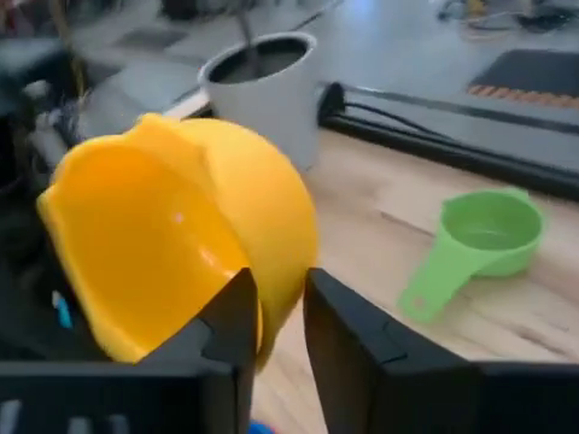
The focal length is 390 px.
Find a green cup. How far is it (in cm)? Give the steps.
Location: (492, 221)
Opposite edges: (416, 271), (537, 207)
Size in pixels = sqrt((537 - 416)^2 + (271 - 207)^2) = 137 px
Physical size ≈ 11.0 cm
Depth = focal length * physical size / size in pixels = 390 * 11.0 / 137 = 31.3 cm
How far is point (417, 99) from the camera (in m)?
2.216
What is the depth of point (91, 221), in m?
0.137
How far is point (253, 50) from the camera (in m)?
0.435
